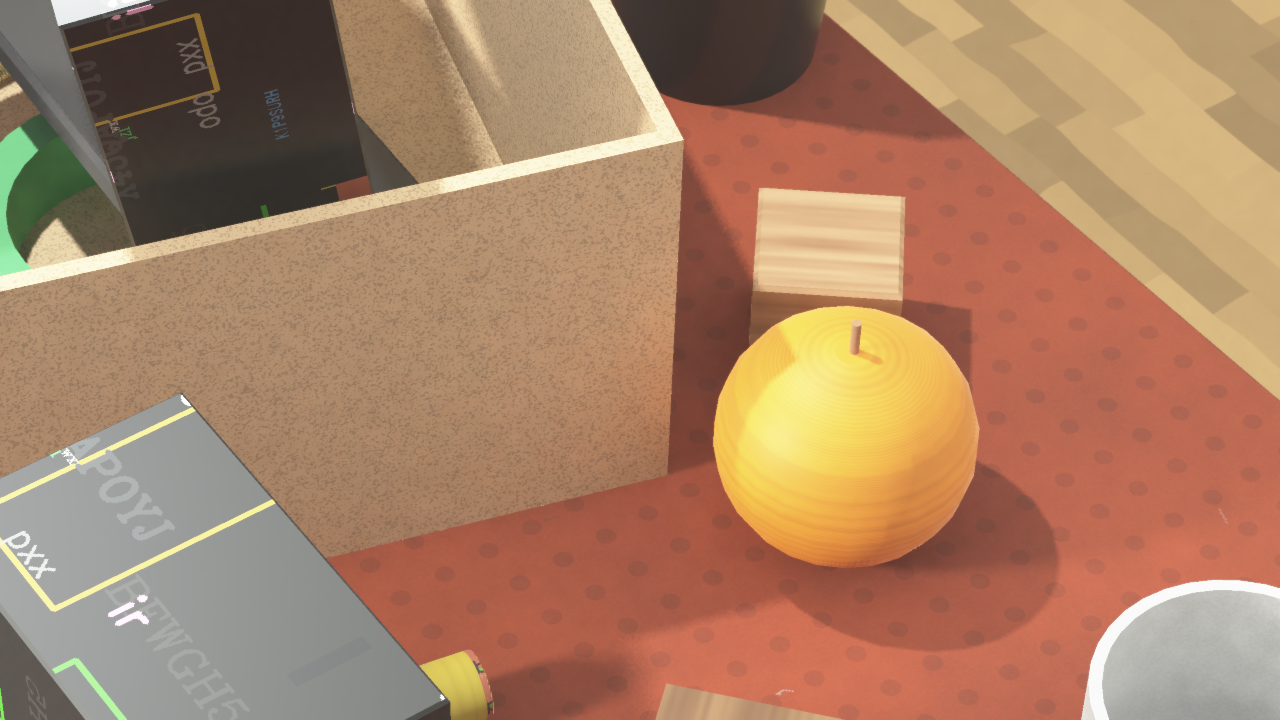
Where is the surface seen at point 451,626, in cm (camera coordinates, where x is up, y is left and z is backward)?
(-6.8, 4.8, -102.6)

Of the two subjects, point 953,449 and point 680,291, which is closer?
point 953,449

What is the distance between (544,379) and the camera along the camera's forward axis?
102.2cm

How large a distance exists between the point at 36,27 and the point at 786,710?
302mm

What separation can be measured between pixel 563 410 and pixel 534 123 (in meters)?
0.100

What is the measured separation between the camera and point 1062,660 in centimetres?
102.4

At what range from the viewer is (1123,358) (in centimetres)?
109.9

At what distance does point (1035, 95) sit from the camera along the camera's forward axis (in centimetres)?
233.0

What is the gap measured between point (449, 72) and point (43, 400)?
0.783ft

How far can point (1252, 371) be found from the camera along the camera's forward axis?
7.154 feet

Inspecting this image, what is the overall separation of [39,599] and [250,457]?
0.666 ft

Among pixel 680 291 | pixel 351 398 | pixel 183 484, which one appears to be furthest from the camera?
pixel 680 291

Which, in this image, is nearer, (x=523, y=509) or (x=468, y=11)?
(x=523, y=509)

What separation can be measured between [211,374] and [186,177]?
5.7 cm

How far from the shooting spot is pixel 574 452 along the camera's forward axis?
41.16 inches

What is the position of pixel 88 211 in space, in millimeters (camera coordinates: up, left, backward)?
(41, 153, -1123)

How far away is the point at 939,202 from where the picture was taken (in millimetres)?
1140

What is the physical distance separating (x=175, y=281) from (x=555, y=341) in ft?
0.353

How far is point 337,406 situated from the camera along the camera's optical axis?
1.002 meters

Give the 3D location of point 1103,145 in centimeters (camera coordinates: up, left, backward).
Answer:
(12.2, -26.4, -230.2)

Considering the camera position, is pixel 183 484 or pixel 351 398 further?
pixel 351 398

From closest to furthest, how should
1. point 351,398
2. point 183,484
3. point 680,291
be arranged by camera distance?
point 183,484 < point 351,398 < point 680,291

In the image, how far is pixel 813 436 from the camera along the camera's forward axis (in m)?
1.002
